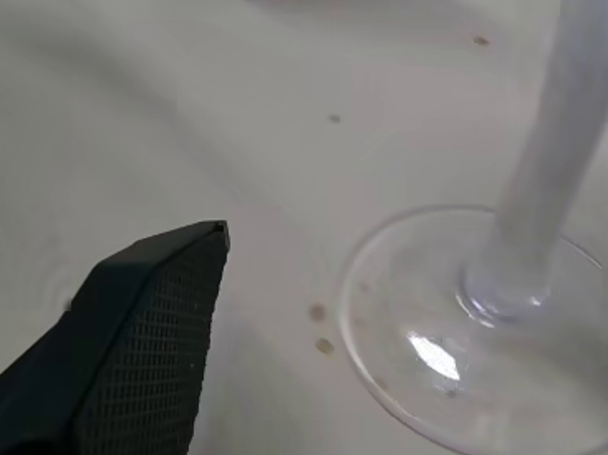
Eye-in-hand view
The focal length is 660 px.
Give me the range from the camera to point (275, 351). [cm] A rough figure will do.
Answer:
about 14 cm
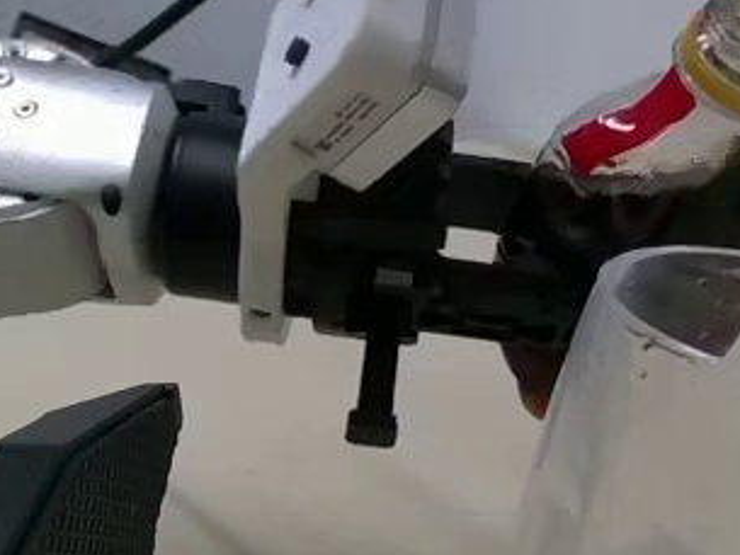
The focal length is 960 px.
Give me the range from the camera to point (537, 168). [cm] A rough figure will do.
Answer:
about 23 cm
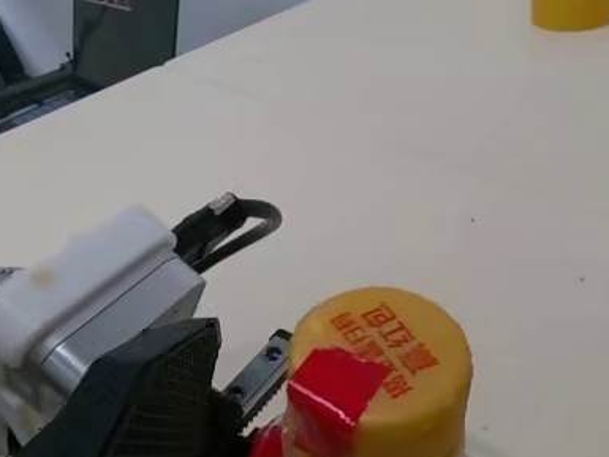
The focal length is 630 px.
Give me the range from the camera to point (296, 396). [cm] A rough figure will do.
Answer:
about 10 cm
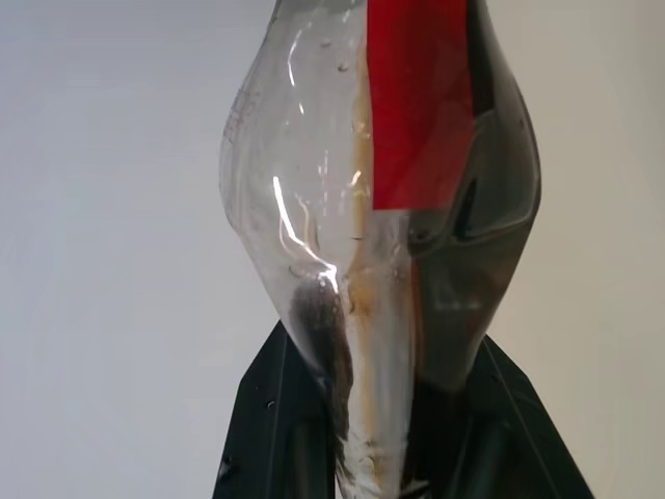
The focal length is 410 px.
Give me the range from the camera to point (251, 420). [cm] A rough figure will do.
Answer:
about 6 cm
